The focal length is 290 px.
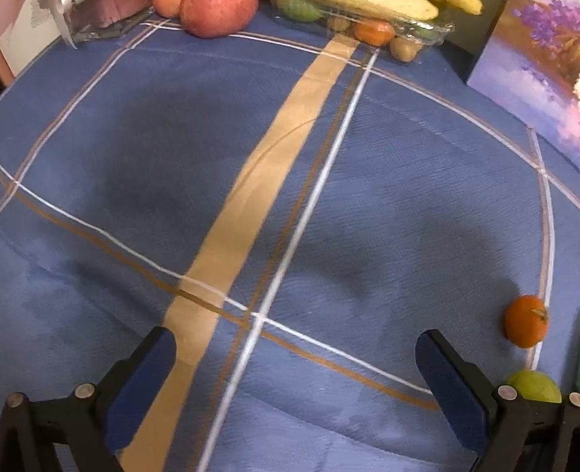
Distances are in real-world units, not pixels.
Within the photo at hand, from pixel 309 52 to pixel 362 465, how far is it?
0.31m

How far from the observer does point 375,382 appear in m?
0.14

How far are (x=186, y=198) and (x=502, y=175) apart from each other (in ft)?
0.80

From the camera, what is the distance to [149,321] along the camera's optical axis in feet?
0.45

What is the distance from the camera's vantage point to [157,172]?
168 millimetres

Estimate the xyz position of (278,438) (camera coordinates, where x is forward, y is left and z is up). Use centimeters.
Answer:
(12.2, 0.6, -10.4)

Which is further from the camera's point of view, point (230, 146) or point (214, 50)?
point (214, 50)

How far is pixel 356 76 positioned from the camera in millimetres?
214

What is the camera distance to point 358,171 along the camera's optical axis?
17.8cm

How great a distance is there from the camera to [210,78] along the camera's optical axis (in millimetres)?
203

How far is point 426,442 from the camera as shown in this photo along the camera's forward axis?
12.3 cm

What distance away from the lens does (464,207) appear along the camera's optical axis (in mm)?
176

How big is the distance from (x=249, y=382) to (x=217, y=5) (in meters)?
0.29

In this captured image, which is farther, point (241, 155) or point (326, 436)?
point (241, 155)

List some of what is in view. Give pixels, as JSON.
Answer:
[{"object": "clear plastic tray", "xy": [424, 28]}]

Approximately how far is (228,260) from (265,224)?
0.03 metres

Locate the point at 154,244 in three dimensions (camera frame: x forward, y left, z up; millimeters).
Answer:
(151, 77, -5)

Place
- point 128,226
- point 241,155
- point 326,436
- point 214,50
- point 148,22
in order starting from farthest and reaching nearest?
point 148,22
point 214,50
point 241,155
point 128,226
point 326,436
